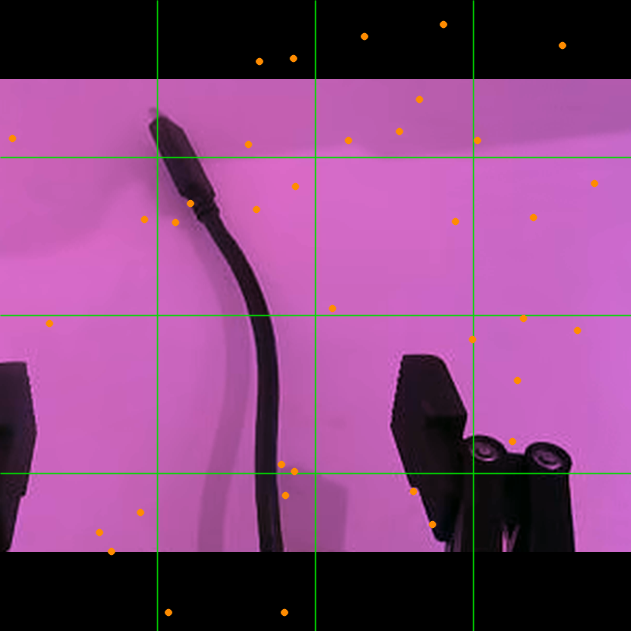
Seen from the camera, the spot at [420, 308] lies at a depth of 23.9 cm.
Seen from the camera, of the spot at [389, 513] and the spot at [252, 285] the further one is the spot at [252, 285].
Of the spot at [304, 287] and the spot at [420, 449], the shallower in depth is the spot at [420, 449].
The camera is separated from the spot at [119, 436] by 22.3 cm.
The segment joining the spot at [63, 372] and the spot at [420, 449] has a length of 11.8 cm.
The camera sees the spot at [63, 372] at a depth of 23.5 cm.
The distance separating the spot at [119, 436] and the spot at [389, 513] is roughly 7.6 cm.
